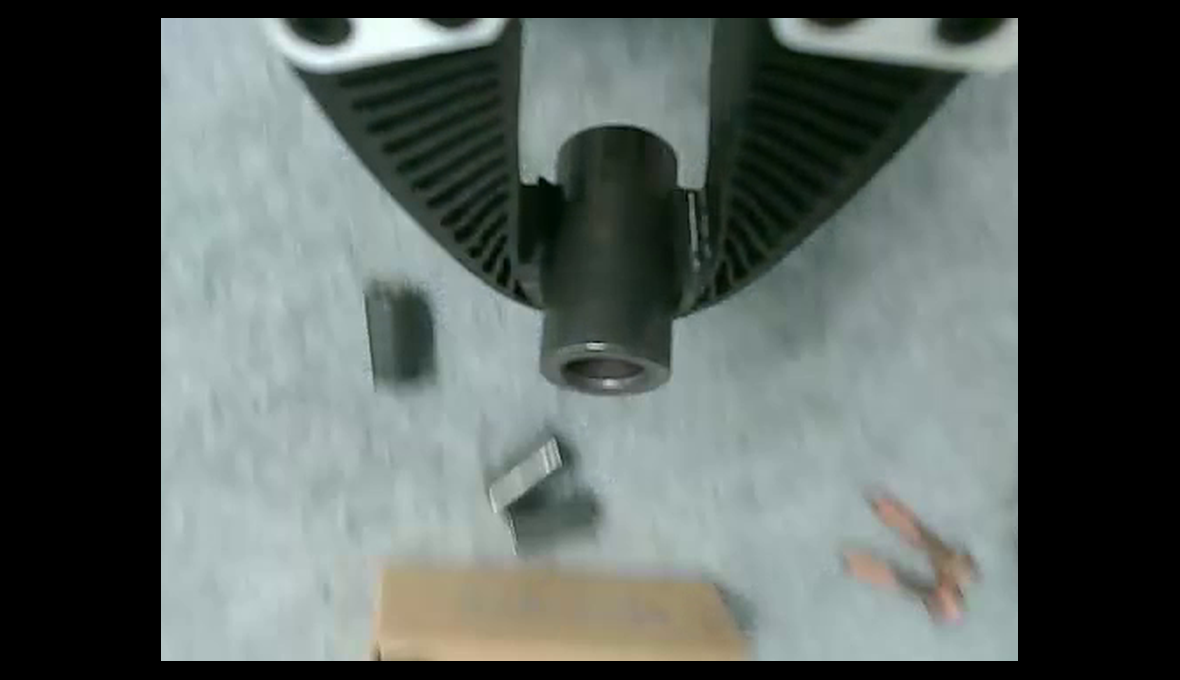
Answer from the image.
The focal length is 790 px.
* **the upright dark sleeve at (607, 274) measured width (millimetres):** 20
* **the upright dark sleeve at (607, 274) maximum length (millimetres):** 40
